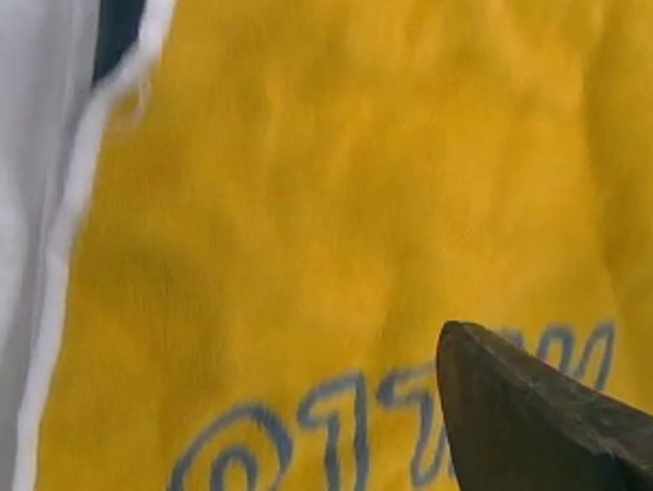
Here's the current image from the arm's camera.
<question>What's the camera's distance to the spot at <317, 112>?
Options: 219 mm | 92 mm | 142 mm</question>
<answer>219 mm</answer>
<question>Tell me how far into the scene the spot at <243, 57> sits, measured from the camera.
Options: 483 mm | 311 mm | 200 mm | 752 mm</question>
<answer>200 mm</answer>
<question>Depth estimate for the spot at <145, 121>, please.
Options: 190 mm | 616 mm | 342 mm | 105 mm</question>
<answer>190 mm</answer>
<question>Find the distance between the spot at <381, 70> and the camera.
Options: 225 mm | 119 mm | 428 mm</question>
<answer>225 mm</answer>
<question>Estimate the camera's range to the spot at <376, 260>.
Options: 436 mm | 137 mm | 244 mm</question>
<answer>244 mm</answer>
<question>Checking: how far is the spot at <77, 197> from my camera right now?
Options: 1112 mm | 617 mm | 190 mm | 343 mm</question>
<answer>190 mm</answer>
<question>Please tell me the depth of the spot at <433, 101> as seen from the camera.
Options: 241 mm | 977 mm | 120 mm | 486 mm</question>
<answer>241 mm</answer>
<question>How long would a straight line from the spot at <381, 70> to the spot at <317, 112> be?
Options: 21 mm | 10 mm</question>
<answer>21 mm</answer>
